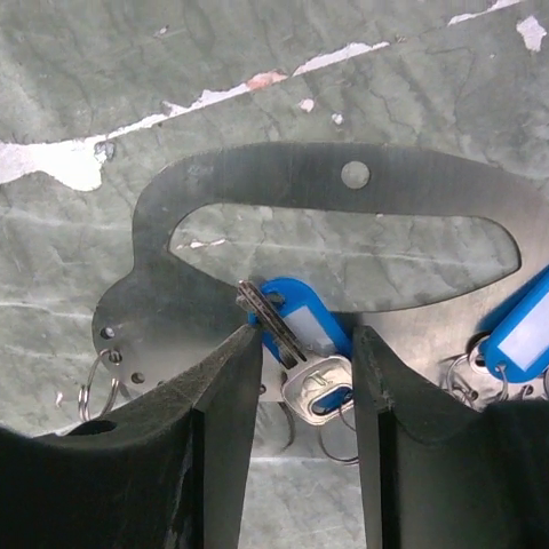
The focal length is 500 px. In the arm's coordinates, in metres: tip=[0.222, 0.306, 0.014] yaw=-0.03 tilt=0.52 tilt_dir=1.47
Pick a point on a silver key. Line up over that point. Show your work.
Silver key: pixel (318, 386)
Spot straight below the gripper: (306, 330)
Offset right in the picture ~ 0.004 m
Offset up in the picture ~ -0.020 m
Picture right, in the arm's axes = (cos(yaw), sin(yaw)) = (cos(-0.03), sin(-0.03)) = (1.000, -0.030)
Picture up, in the arm's axes = (-sin(yaw), cos(yaw)) = (0.030, 1.000)
Move = offset right * picture right + offset up * picture up = 0.004 * (1.000, -0.030) + (-0.020) * (0.030, 1.000) = (0.003, -0.020) m
Goal = tip + move = (0.222, 0.306) + (0.003, -0.020) = (0.225, 0.286) m
Length of the move = sqrt(0.003**2 + (-0.020)**2) = 0.02022 m
Already lined up (within 0.02 m)? 0.02022 >= 0.02, so no
